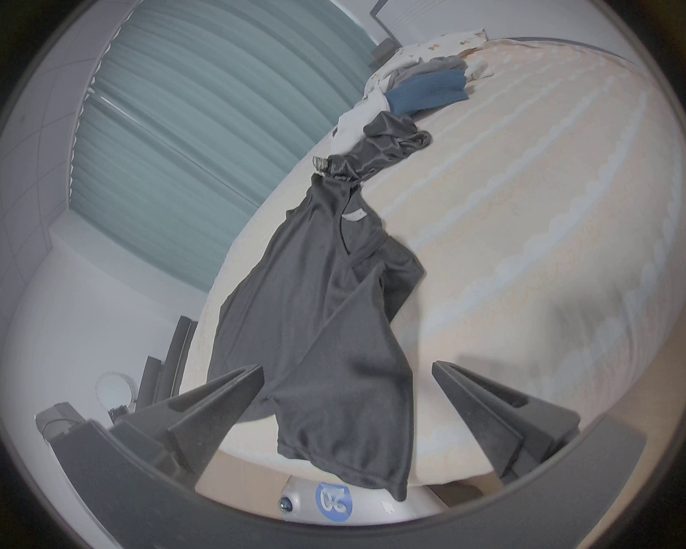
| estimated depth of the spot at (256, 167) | 138.9cm |
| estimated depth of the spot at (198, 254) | 186.7cm |
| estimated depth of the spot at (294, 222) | 41.4cm |
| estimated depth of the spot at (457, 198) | 16.1cm |
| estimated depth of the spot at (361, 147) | 29.8cm |
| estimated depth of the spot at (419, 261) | 16.1cm |
